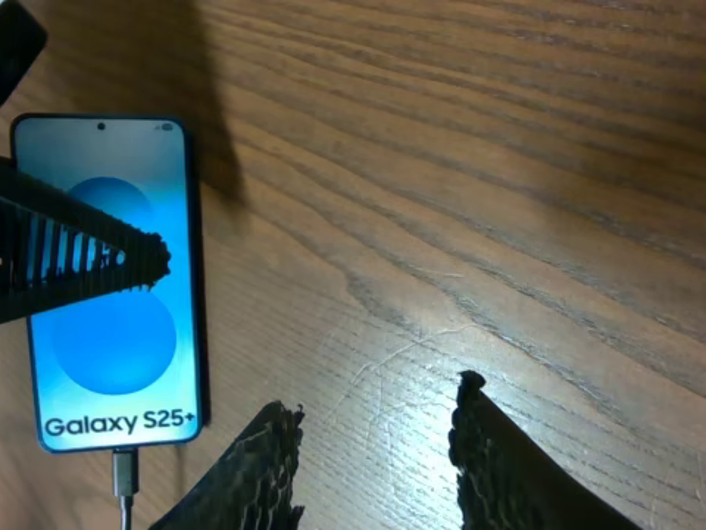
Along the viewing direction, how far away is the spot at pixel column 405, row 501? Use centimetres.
18.8 centimetres

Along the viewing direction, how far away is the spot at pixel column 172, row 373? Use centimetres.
23.0 centimetres

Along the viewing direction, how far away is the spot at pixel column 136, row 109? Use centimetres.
24.3 centimetres

